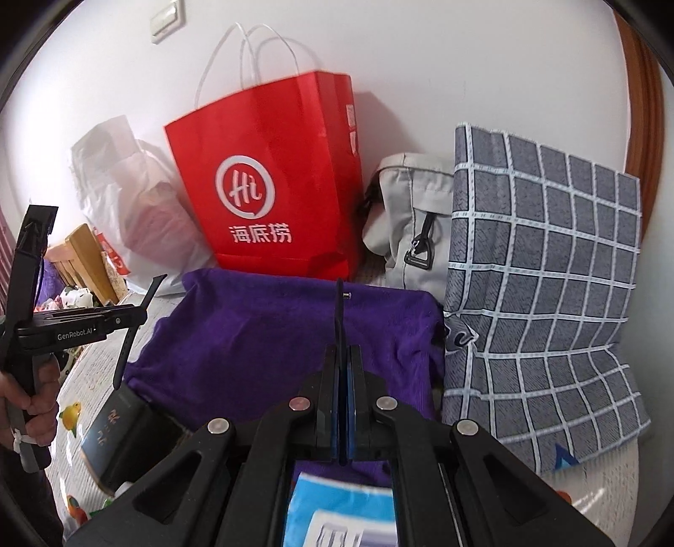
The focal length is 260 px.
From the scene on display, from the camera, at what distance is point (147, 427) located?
0.168m

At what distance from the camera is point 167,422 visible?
0.192 meters

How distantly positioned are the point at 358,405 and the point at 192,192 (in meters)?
0.359

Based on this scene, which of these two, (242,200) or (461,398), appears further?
(242,200)

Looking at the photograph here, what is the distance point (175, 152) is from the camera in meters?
0.264

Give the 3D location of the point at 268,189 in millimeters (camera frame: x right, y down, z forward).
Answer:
(-85, -111, 276)

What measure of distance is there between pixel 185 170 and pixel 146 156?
10.6 cm

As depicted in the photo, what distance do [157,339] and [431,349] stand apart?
0.335m

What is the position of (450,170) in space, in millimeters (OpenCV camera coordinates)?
(108, -116, 225)

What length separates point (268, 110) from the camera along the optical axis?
8.42 inches

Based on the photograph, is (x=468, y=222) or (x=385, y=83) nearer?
(x=468, y=222)

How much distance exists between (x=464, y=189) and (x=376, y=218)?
0.140 m

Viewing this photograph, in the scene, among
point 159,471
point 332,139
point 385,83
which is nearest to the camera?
point 159,471

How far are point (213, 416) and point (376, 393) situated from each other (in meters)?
0.227

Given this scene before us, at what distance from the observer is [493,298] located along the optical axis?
203mm

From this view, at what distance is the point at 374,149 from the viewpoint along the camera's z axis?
0.332 m

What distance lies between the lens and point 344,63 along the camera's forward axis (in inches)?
10.00

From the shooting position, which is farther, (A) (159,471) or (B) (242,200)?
(B) (242,200)

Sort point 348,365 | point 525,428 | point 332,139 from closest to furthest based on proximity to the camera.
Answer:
point 348,365, point 525,428, point 332,139

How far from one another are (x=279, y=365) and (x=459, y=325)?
190 mm

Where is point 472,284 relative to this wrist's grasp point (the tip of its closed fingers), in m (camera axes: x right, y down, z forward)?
(0.109, -0.038, 0.071)

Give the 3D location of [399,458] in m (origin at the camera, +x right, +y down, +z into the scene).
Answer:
(0.015, 0.044, 0.054)

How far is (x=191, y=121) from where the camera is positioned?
23.2 cm

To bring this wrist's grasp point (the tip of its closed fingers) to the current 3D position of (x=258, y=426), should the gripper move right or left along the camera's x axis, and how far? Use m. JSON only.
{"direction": "left", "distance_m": 0.028}

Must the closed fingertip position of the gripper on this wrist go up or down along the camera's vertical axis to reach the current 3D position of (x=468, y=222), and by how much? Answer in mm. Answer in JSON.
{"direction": "up", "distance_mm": 89}

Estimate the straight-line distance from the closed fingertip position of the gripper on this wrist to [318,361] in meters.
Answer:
0.148

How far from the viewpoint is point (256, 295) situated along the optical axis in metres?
0.347
